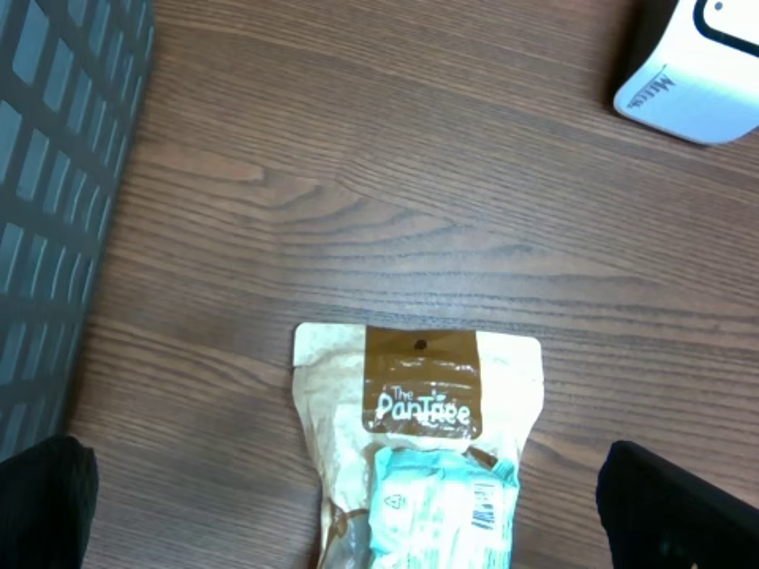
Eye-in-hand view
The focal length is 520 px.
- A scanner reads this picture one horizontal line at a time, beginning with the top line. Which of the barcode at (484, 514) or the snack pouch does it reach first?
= the snack pouch
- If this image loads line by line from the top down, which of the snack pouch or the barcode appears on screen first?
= the snack pouch
